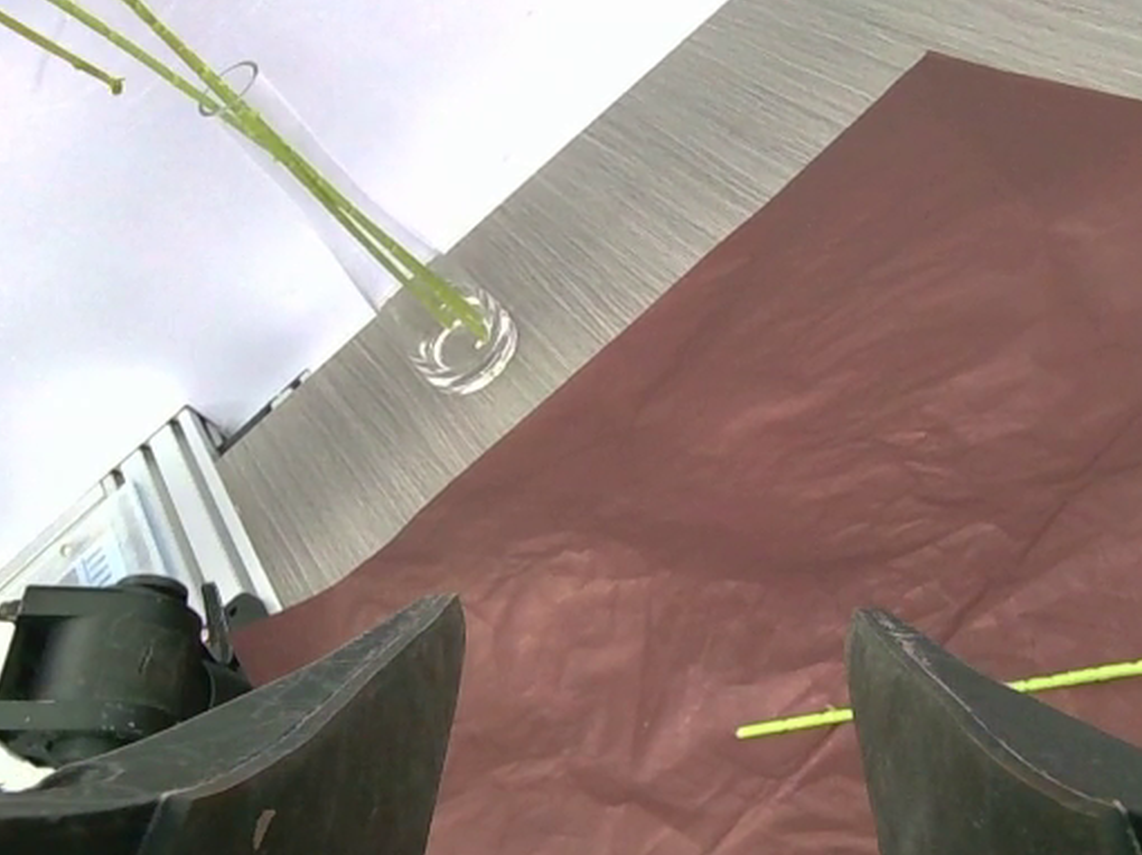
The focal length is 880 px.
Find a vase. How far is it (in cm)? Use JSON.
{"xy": [455, 332], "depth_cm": 55.1}
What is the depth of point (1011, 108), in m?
0.492
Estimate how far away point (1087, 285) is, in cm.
42.2
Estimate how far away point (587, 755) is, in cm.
41.3
